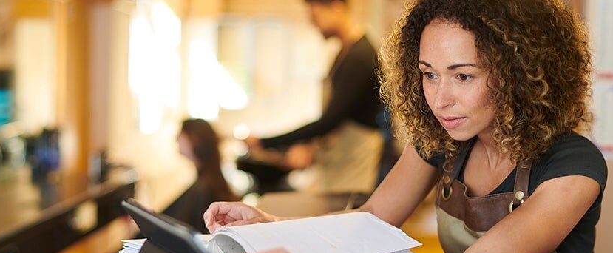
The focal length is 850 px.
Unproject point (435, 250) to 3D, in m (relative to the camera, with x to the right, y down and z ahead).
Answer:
(0.92, 0.89, 6.12)

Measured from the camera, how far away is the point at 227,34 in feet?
25.6

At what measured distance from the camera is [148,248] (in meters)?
1.14

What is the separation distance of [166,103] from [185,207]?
3581 mm

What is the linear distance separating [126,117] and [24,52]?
4.08 feet

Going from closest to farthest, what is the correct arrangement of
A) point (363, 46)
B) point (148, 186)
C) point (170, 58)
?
point (363, 46)
point (148, 186)
point (170, 58)

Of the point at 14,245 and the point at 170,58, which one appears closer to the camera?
the point at 14,245

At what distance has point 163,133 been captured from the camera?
6.57 m

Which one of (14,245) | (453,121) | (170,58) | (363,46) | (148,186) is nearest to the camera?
(453,121)

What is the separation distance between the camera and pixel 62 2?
429 cm

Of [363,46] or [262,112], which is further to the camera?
[262,112]

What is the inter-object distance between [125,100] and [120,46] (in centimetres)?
38

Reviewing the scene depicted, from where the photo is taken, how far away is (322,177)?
3.96 meters

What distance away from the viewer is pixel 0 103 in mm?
3717

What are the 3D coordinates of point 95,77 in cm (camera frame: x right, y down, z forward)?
(-118, -27, 470)

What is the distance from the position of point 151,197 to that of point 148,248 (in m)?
4.75

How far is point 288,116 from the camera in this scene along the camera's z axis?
8.19 m

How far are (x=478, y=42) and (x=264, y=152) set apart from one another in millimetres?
3580

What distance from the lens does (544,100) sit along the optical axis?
1453 mm

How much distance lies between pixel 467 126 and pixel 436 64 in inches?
4.8

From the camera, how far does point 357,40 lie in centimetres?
355

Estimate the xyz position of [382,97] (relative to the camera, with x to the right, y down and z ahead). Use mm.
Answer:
(161, -61, 1804)

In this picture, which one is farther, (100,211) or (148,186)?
(148,186)
